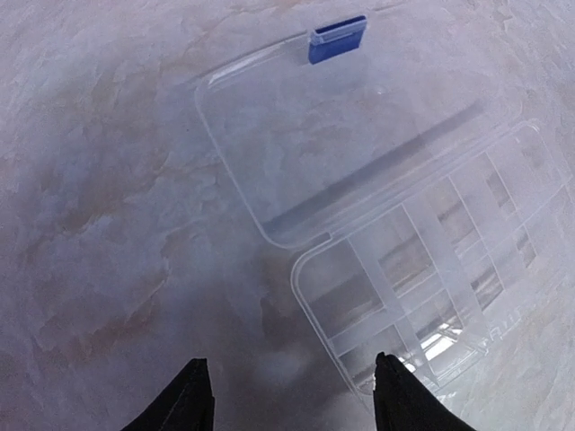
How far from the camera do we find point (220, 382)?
105mm

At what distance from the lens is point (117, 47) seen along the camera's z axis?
0.14 m

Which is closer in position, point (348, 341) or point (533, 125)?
point (348, 341)

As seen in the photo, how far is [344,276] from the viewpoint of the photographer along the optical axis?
0.379 ft

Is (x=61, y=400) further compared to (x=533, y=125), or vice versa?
(x=533, y=125)

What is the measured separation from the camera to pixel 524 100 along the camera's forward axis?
0.454 feet

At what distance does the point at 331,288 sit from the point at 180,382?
63 millimetres

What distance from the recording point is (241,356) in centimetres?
10.8

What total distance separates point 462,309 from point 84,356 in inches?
6.21

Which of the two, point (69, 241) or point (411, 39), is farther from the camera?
point (411, 39)

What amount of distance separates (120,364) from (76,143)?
0.328ft

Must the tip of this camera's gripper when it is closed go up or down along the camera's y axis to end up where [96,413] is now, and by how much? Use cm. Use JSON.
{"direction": "down", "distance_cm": 3.3}

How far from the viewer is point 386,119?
0.13 metres

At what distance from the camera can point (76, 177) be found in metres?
0.12

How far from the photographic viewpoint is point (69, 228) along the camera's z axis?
0.12m

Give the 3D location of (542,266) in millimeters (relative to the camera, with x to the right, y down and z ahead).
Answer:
(123, 24, 119)

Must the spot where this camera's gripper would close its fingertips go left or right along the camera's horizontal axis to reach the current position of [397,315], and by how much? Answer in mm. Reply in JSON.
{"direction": "right", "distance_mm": 40}

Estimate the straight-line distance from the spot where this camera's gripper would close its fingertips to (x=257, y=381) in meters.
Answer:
0.02

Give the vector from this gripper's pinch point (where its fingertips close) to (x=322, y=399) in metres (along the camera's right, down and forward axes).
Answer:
(0.011, 0.018, 0.011)

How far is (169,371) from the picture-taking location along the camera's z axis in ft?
0.35

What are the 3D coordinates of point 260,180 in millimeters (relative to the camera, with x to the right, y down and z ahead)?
(-11, -14, 122)

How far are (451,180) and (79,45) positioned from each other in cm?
20.8

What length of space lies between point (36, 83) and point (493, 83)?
0.845 ft

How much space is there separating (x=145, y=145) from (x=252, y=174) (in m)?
0.05

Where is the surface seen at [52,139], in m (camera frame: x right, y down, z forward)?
(-0.116, -0.038, 0.123)
